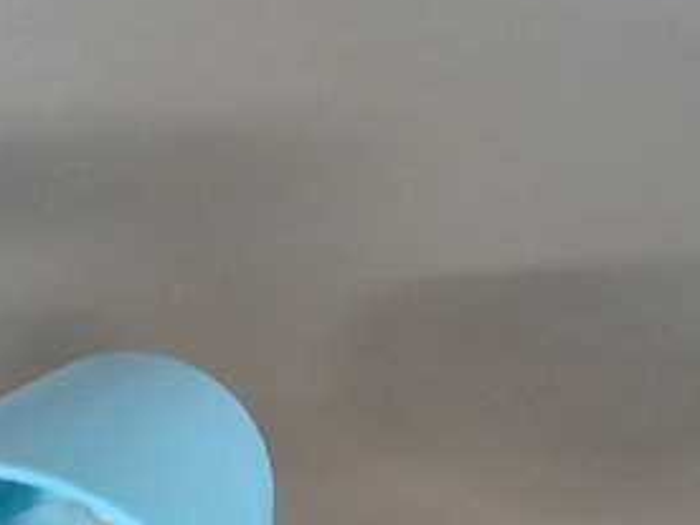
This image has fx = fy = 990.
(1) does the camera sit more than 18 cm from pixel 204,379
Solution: Yes.
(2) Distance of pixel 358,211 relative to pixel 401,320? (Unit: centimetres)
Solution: Close to 3.6 cm.
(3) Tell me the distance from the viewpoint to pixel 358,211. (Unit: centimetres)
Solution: The camera is 29.0 cm from pixel 358,211.
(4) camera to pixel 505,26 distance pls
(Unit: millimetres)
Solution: Approximately 273 mm.
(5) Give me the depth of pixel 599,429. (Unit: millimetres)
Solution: 302 mm or so.
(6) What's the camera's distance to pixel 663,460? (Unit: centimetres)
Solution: Somewhere near 30.2 cm.
